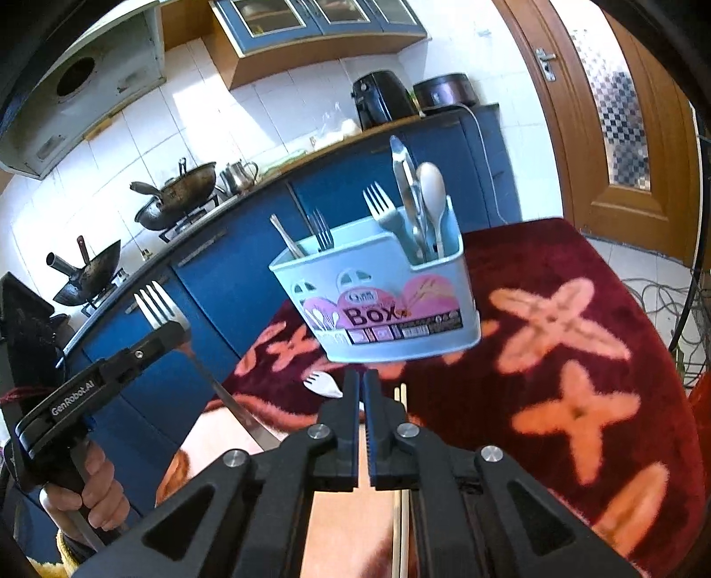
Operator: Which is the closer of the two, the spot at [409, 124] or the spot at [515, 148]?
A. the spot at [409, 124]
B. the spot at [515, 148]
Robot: A. the spot at [409, 124]
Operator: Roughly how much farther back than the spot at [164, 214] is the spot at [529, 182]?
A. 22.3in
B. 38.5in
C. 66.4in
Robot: A. 22.3in
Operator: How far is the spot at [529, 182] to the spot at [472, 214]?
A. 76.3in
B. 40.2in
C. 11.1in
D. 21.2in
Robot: D. 21.2in
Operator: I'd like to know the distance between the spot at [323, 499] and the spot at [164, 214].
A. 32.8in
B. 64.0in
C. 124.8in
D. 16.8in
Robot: A. 32.8in
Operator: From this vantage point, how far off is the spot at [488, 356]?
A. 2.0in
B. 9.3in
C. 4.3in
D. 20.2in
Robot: B. 9.3in
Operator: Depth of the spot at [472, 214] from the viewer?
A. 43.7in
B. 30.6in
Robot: A. 43.7in
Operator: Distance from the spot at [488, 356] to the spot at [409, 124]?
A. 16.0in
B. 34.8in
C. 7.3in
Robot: B. 34.8in
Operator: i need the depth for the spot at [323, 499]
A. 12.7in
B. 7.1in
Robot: B. 7.1in
